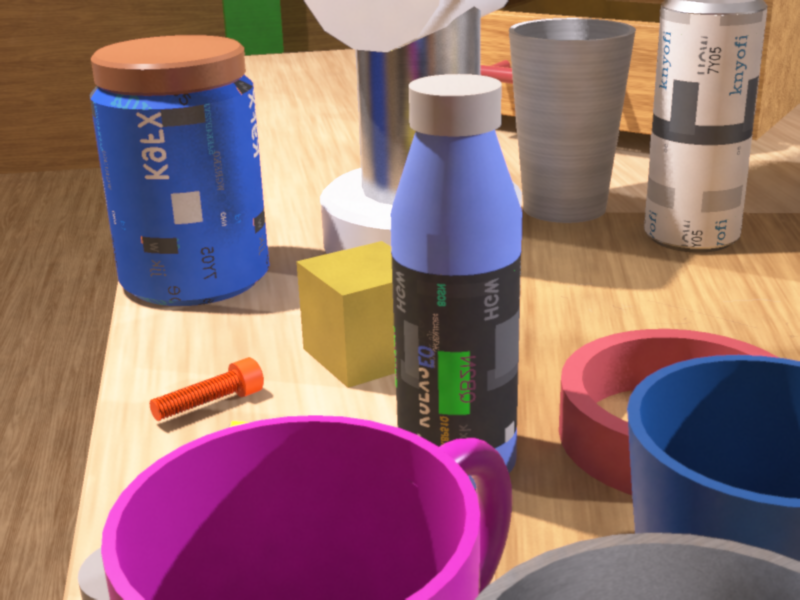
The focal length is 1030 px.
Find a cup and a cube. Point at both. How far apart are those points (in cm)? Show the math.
Cup: pixel (568, 112), depth: about 58.3 cm
Cube: pixel (349, 312), depth: about 43.6 cm
Difference across the image: about 16.1 cm
Depth difference = 58.3 - 43.6 = 14.7 cm
Straight-line distance = sqrt(difference across the image^2 + depth difference^2) = sqrt(16.1^2 + 14.7^2) = 21.8 cm
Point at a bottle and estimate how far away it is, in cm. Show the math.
Pixel: (457, 269)
Opposite edges: (392, 273), (520, 273)
Span in the image = 520 - 392 = 128 px
Actual span: about 4.4 cm
Distance from the camera = focal length * actual span / span in the image = 1030 * 4.4 / 128 = 35.4 cm
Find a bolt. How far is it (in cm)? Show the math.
Pixel: (210, 390)
Opposite edges: (151, 411), (261, 371)
Span in the image = sqrt((261 - 151)^2 + (411 - 371)^2) = 117 px
Actual span: about 4.9 cm
Distance from the camera = focal length * actual span / span in the image = 1030 * 4.9 / 117 = 43.1 cm
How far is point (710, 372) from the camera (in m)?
0.275
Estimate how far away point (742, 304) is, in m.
0.509
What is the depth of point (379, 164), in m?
0.546
